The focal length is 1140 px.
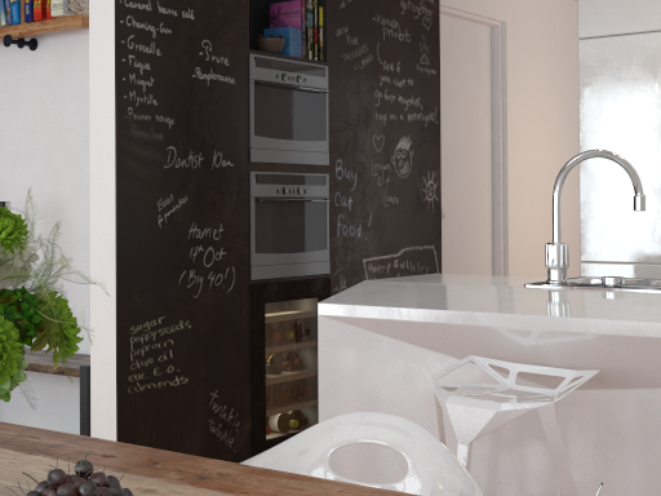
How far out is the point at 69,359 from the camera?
193 inches

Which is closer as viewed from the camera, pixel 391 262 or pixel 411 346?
pixel 411 346

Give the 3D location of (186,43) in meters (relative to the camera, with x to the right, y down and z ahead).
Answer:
(-0.57, -0.82, 4.51)

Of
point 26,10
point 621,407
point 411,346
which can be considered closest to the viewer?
point 621,407

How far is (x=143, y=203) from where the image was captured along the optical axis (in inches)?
170

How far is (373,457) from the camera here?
3158 millimetres

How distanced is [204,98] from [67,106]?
86 cm

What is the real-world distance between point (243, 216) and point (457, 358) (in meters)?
1.96

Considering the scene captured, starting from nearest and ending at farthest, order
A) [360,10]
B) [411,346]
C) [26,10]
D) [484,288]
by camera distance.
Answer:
1. [411,346]
2. [484,288]
3. [26,10]
4. [360,10]

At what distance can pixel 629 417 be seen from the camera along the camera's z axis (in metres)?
2.83

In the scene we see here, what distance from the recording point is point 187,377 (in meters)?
4.56

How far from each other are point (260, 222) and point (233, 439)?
3.02 ft

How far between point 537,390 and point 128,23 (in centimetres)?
224

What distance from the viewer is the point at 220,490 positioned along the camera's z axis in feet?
5.40

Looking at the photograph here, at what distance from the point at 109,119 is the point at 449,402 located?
207 cm

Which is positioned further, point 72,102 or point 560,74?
point 560,74

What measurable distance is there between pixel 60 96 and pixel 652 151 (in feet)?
8.45

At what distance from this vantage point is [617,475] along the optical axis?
285 cm

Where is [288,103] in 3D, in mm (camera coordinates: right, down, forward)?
(-187, -641, 5073)

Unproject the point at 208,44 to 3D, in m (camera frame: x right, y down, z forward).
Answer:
(-0.50, -0.83, 4.62)

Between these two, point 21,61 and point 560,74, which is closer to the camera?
point 21,61

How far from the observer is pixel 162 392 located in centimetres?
443

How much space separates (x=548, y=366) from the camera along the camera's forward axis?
291 centimetres
